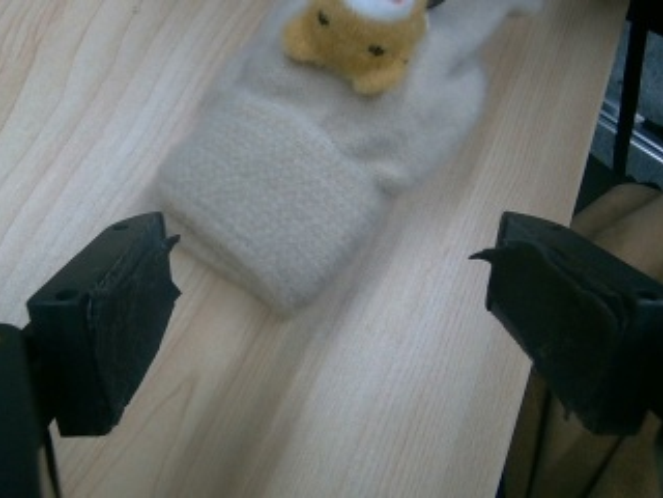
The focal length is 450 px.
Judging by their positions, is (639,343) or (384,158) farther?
(384,158)

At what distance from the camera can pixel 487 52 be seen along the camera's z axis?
25.2cm

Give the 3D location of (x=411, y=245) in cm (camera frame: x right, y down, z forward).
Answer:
(3.5, -0.1, 20.5)

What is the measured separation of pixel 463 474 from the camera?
0.180m

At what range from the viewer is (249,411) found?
0.166 meters

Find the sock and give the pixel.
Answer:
(318, 187)

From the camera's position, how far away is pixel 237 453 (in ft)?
0.528

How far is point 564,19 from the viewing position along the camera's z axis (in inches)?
10.86

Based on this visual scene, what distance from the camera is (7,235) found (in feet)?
0.532

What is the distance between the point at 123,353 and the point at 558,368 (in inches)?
3.05

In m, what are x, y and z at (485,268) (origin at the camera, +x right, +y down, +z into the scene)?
(0.070, 0.009, 0.211)

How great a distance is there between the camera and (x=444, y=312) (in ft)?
0.654

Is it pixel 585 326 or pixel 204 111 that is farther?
pixel 204 111

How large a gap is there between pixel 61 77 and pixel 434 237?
0.180 m

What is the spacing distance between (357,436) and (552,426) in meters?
0.112

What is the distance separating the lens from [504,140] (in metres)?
0.236

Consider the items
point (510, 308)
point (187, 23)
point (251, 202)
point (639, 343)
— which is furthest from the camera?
point (187, 23)
